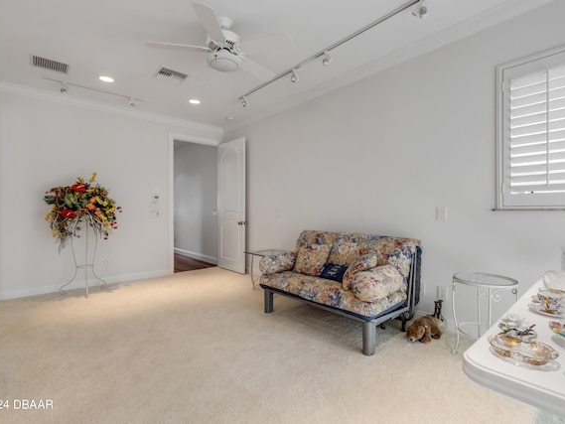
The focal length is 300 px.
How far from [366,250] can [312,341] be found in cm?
103

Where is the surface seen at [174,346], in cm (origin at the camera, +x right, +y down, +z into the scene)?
(-92, 114, 257)

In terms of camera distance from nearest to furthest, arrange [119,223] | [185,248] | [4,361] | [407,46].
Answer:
[4,361] → [407,46] → [119,223] → [185,248]

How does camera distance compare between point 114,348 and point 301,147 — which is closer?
point 114,348

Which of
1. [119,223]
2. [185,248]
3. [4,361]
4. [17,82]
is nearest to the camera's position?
[4,361]

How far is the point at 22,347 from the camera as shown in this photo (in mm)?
2572

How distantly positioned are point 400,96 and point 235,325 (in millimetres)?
2875

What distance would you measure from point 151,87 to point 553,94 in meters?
4.15

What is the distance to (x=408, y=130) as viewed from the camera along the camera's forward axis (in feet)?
9.92

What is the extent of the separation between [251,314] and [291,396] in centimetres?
148

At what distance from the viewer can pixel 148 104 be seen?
14.9 ft

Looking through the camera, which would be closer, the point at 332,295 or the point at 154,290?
the point at 332,295

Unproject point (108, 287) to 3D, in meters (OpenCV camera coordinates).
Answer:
(-2.53, 1.10, 4.45)

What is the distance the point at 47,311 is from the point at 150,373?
2.14 metres

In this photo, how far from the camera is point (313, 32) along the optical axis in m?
2.68

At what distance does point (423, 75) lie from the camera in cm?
290

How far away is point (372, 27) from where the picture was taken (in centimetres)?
260

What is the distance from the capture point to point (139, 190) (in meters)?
4.91

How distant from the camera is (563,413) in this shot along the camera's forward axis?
0.58 m

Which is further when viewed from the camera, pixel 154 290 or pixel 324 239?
pixel 154 290

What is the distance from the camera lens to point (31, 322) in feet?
10.2

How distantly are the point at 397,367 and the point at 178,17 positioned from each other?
3.22m

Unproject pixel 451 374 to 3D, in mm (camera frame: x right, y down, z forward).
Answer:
(1170, 1127, 2038)
